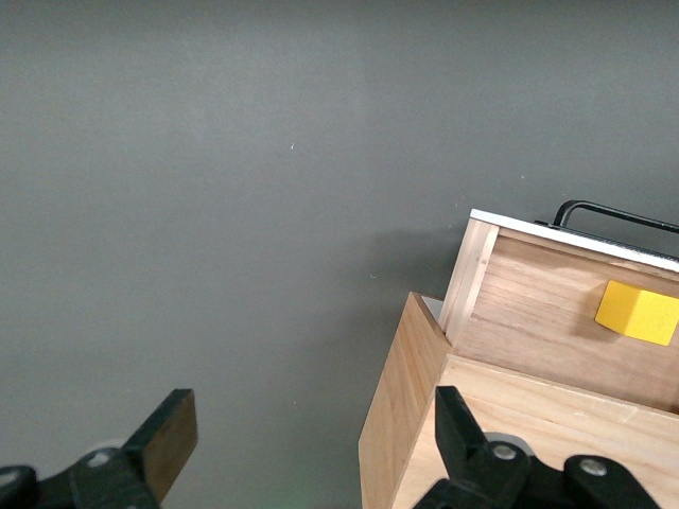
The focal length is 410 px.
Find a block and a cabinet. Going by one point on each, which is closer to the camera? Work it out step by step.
Block: pixel (637, 312), depth ≈ 40.3 cm
Cabinet: pixel (403, 415), depth ≈ 44.7 cm
Comparison: 40.3 < 44.7
Closer: block
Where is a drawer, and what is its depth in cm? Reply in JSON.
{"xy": [530, 308], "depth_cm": 45.1}
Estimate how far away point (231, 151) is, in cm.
53.6
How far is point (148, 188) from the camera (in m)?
0.546
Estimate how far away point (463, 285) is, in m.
0.414
